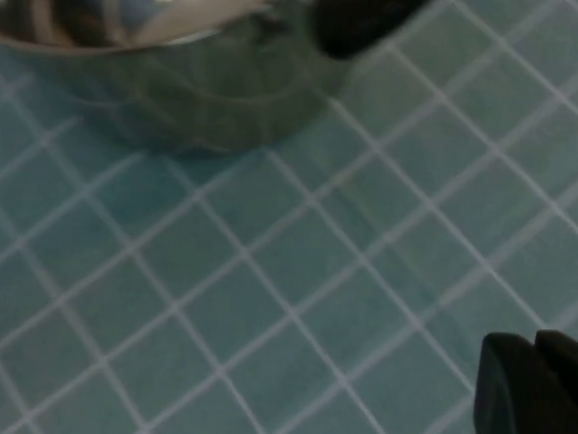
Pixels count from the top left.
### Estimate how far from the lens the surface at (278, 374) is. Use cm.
32.7 cm

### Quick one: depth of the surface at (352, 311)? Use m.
0.332 m

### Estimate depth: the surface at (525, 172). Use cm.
34.6 cm

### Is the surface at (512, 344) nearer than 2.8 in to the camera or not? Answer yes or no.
no

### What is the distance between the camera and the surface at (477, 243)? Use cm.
33.5 cm

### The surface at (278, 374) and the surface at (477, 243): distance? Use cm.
13.1 cm

